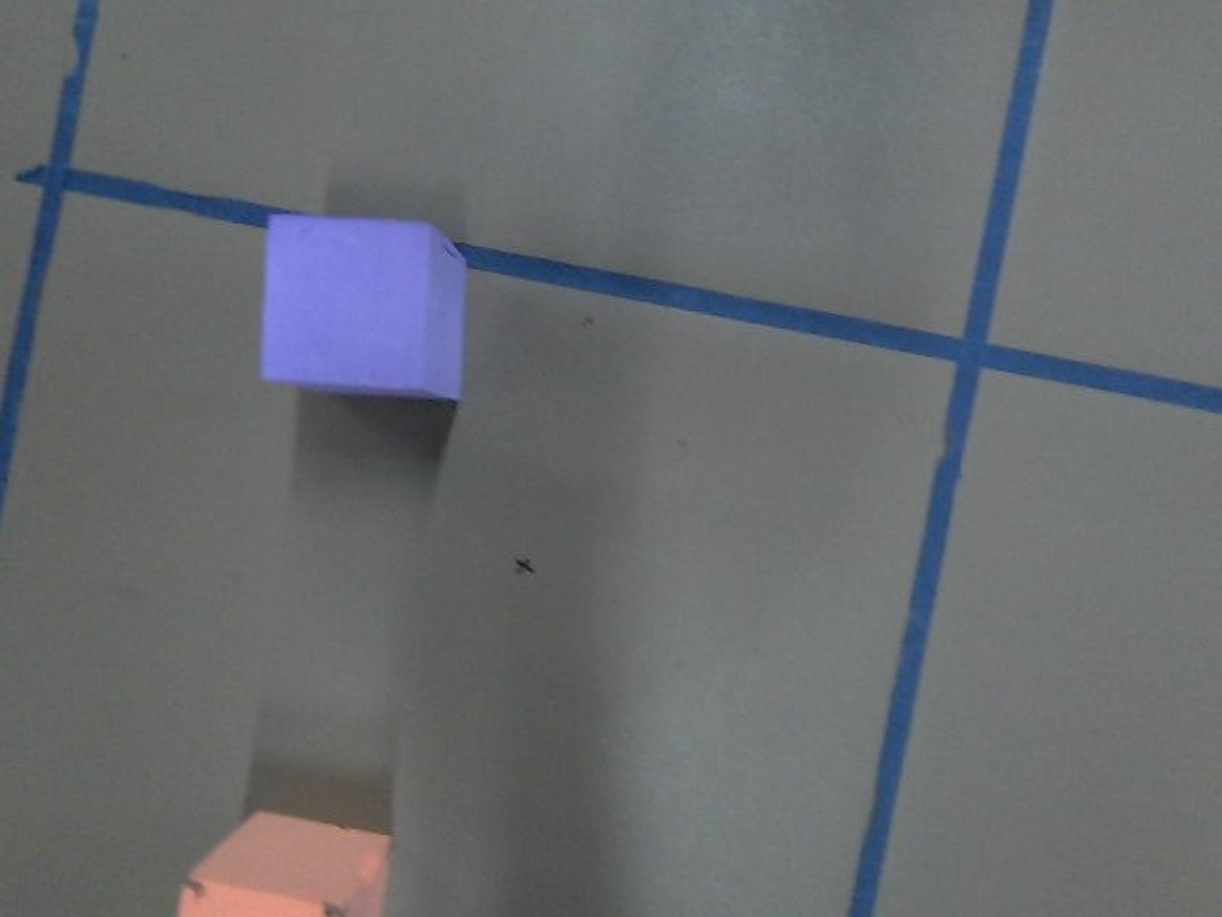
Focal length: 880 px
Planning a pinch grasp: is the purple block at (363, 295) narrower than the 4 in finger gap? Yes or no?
yes
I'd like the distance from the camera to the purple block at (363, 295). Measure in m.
It's 0.317 m away.
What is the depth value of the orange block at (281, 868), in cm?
Close to 33.7 cm.
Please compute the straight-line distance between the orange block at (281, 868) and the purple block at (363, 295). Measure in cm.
It's about 21.9 cm.
